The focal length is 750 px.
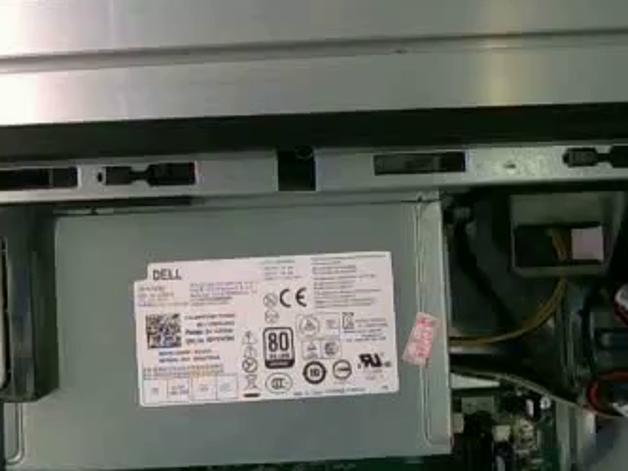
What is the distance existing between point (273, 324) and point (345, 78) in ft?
0.654

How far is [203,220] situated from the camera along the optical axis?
0.220m

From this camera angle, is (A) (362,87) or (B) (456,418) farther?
(A) (362,87)

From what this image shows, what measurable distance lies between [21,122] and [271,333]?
219mm

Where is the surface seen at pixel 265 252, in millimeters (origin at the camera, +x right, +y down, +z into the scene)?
(-15, 5, 222)

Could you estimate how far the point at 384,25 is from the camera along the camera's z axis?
0.391m

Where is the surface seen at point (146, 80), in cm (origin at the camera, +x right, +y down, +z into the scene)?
(-8.6, -7.9, 37.7)

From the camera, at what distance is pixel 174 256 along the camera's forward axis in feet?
0.720

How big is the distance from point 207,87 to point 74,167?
18.2 centimetres

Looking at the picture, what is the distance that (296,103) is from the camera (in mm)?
385

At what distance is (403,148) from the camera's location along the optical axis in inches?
8.60

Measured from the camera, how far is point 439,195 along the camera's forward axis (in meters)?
0.229

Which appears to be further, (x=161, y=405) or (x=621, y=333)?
(x=621, y=333)

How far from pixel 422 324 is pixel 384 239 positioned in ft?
0.091

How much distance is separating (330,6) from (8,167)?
22.8 cm

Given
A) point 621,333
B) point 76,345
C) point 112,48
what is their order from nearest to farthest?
1. point 76,345
2. point 621,333
3. point 112,48

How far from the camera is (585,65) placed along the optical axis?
401 millimetres

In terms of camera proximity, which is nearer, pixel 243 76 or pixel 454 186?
pixel 454 186

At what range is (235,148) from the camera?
0.694 feet

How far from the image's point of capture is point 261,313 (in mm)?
222

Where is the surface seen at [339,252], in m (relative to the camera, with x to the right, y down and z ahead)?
(0.007, 0.005, 0.225)

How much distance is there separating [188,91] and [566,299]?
21.5 centimetres

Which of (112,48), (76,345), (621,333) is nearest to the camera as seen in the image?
(76,345)
